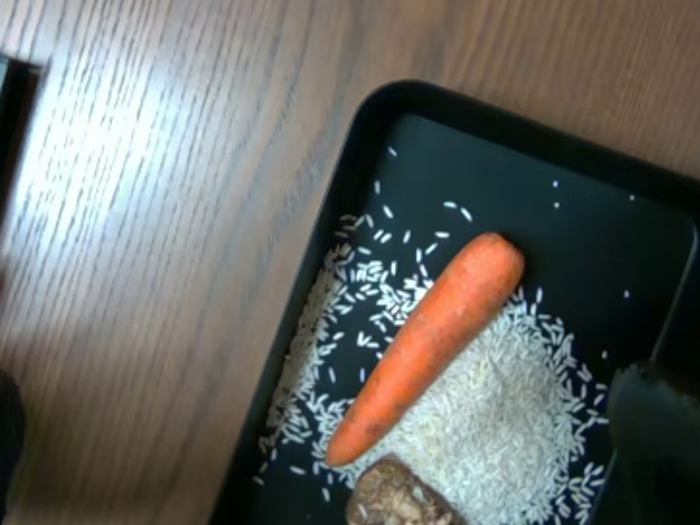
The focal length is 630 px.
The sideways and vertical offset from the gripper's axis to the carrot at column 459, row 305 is 6.4 cm to the right and 10.2 cm down.
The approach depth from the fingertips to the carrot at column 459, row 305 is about 15.6 cm.
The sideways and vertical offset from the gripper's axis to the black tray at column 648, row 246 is 15.9 cm to the right and 8.8 cm down.
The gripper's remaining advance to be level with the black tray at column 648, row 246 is 18.4 cm.
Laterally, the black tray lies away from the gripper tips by 15.9 cm to the right.
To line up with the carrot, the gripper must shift right.
